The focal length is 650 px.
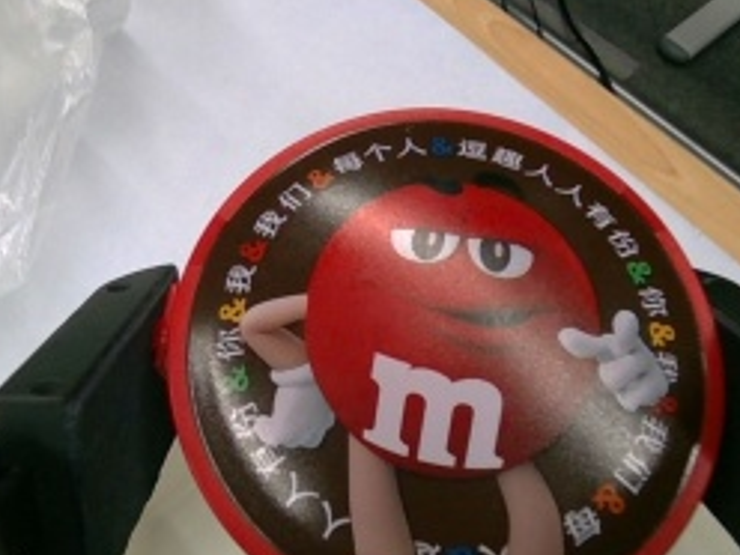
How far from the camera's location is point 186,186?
11.78 inches

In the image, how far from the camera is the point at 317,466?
0.074 metres

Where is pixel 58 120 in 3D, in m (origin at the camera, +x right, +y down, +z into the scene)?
(-0.122, -0.061, 0.248)

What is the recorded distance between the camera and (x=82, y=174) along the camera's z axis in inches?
11.68

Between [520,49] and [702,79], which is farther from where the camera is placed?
[702,79]

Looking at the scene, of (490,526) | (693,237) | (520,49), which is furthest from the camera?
(520,49)

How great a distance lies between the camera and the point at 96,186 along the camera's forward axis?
294mm

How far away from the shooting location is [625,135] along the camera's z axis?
358 millimetres

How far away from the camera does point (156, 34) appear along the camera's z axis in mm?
334

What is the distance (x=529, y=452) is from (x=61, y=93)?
24.1 centimetres

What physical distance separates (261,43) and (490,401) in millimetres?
306

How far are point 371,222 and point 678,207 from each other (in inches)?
11.98

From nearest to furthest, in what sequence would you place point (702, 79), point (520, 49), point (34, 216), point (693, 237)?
point (34, 216) < point (693, 237) < point (520, 49) < point (702, 79)

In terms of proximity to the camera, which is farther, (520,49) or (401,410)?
(520,49)

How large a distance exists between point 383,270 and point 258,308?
0.63 inches

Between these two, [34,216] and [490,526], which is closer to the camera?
[490,526]

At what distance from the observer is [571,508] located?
0.074 meters

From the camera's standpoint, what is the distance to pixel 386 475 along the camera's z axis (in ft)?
0.243

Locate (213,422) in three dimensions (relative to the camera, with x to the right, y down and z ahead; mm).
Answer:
(-18, 17, 75)

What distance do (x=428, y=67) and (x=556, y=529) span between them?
0.303 meters

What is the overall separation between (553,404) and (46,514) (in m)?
0.056

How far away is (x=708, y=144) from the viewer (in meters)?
1.224

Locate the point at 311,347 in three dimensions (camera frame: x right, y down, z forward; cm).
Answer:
(-0.7, 0.8, 7.8)
